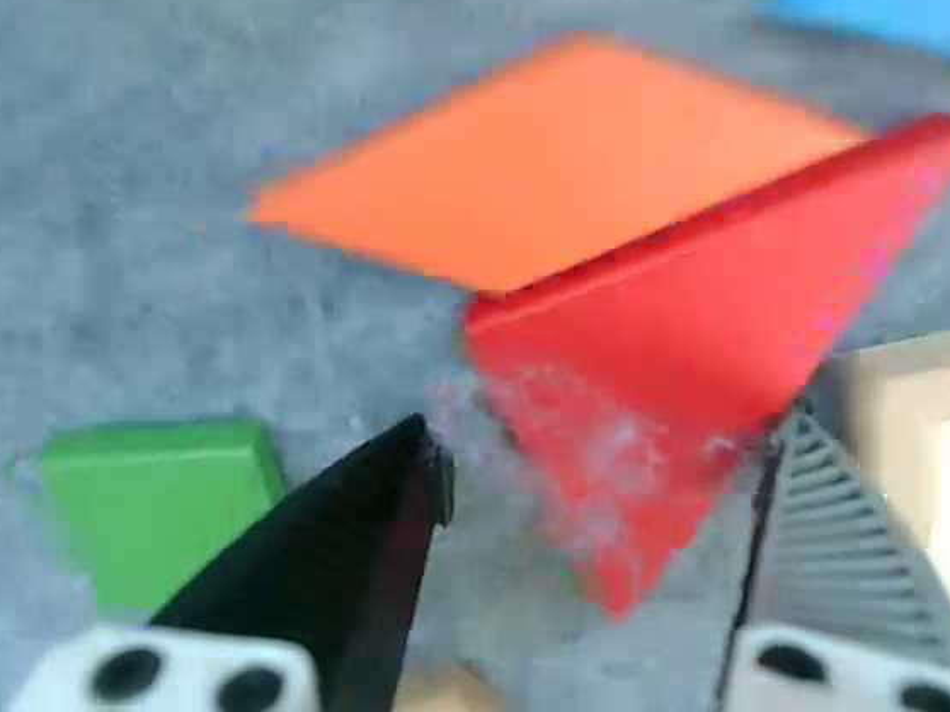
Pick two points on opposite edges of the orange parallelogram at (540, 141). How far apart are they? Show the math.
True size ≈ 2.6 cm
Endpoints: (507, 64), (590, 258)
Size in pixels = √((590 - 507)² + (258 - 64)²) = 211 px
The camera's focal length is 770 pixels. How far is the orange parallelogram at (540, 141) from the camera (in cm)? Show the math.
Distance from the camera = focal length × true size / size in pixels = 770 × 2.6 / 211 = 9.5 cm
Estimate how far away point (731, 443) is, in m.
0.115
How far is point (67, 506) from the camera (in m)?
0.114
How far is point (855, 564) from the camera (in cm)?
8.7
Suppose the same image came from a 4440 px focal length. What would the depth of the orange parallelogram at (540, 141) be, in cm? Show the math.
Distance from the camera = focal length × true size / size in pixels = 4440 × 2.6 / 211 = 54.7 cm
